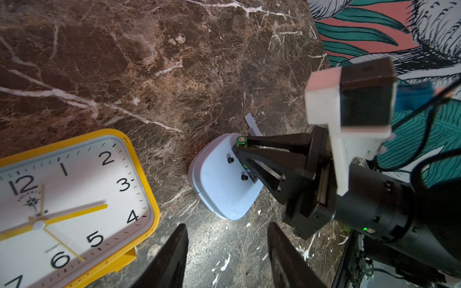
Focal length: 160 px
Prompt: Which side of the fingers is the clock on, and how far over?
Response: left: 0.120 m

Prompt: If the end effector travels 0.06 m straight along where it's pointed, does it stop short of the clock? Reply YES or NO.
Response: NO

